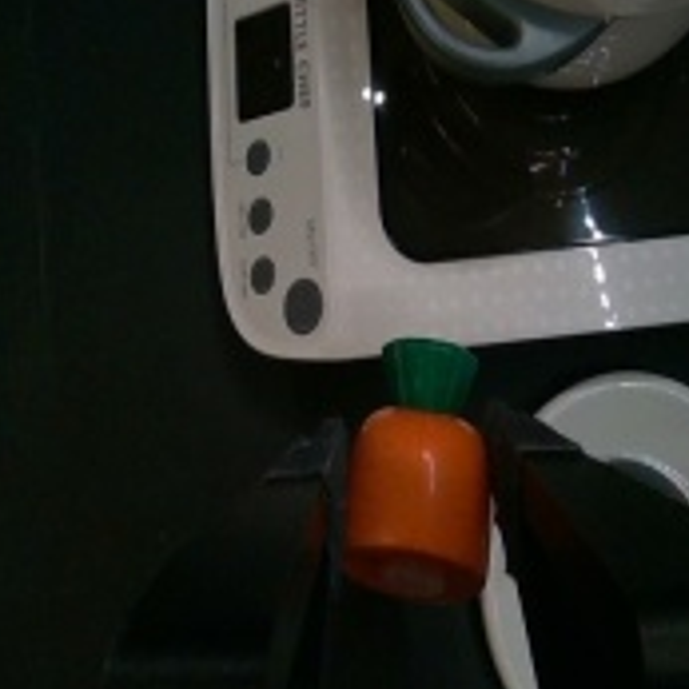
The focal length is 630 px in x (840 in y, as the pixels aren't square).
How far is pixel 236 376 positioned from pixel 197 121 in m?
0.075

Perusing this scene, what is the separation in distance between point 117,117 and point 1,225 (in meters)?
0.051

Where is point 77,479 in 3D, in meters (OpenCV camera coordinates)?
(-0.092, 0.035, 0.222)

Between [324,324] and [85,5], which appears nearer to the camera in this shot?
[324,324]

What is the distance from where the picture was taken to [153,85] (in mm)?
244

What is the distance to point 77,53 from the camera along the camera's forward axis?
0.811ft

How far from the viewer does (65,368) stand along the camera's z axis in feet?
0.749

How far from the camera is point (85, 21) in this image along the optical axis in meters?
0.249

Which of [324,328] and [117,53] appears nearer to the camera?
[324,328]

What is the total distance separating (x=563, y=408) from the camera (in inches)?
8.11

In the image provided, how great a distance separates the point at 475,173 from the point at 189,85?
0.112 m

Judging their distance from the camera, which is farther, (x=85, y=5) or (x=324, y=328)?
(x=85, y=5)

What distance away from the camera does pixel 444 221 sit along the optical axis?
207 mm

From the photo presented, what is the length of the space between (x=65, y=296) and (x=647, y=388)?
0.206m

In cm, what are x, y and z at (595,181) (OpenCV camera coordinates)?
(8.5, -4.1, 20.7)

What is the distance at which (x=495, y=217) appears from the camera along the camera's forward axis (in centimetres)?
20.6

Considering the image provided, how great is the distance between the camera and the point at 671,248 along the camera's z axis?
19.1cm

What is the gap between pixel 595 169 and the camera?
0.681 feet

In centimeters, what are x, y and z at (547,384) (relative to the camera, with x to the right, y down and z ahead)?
(7.2, 1.1, 21.6)

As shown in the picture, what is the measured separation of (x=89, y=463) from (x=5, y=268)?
0.063 meters
